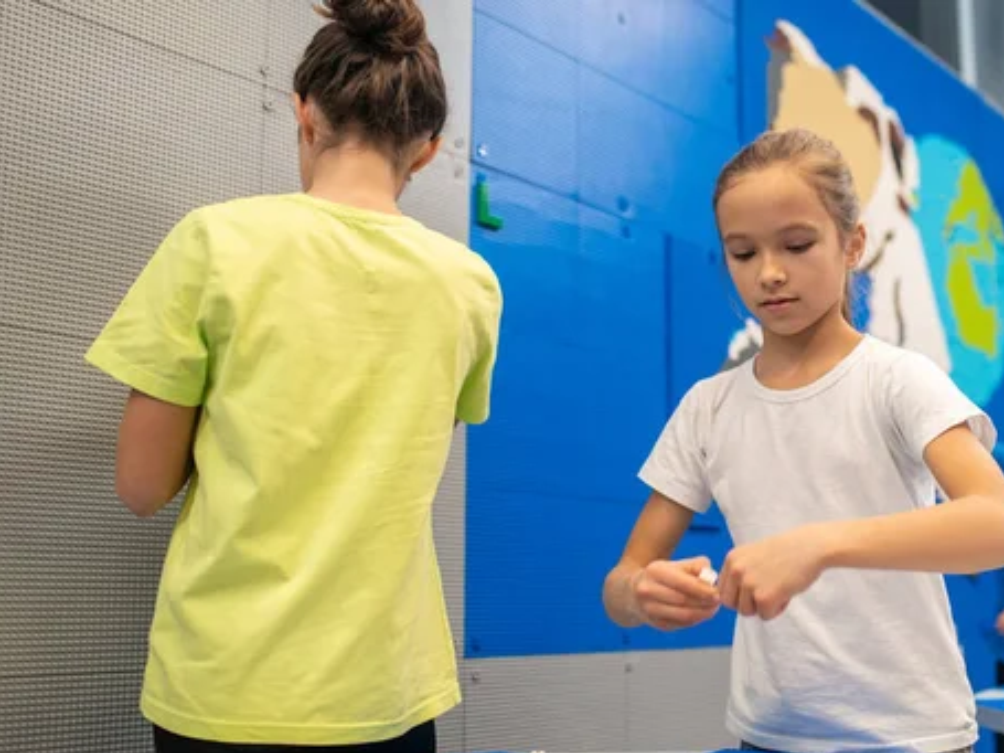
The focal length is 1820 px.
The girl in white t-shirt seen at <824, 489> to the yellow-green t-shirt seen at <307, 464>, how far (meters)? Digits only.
0.6
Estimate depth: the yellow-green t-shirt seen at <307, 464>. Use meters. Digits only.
1.8
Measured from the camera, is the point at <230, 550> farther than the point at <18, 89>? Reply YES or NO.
NO.
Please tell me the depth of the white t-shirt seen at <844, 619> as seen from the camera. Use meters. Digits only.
1.9
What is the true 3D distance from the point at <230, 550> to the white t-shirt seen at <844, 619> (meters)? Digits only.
0.6
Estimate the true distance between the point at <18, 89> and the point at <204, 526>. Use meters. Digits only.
0.7
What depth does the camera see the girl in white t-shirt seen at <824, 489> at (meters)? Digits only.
2.0
